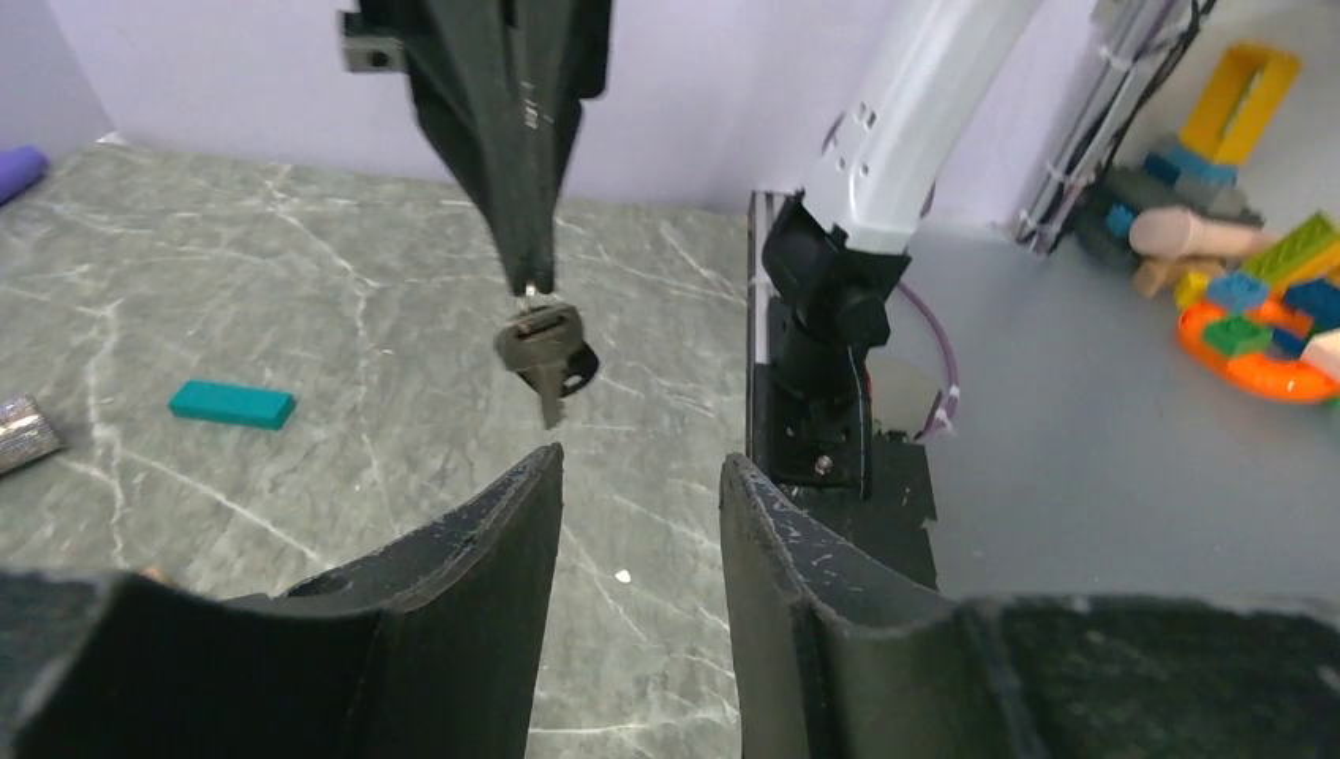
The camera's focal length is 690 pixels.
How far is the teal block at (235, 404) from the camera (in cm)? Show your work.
Physical size ≈ 8.2 cm
Edges: (173, 396), (291, 412)
Size in pixels = √((291 − 173)² + (412 − 396)²) = 119 px
Depth = focal length × physical size ÷ size in pixels = 690 × 8.2 ÷ 119 = 47.5 cm
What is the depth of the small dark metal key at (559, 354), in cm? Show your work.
Physical size ≈ 2.0 cm
Edges: (523, 379), (583, 339)
Size in pixels = √((583 − 523)² + (379 − 339)²) = 72 px
Depth = focal length × physical size ÷ size in pixels = 690 × 2.0 ÷ 72 = 19.2 cm
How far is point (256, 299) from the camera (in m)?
0.557
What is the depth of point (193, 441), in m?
0.452
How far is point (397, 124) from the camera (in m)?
0.715
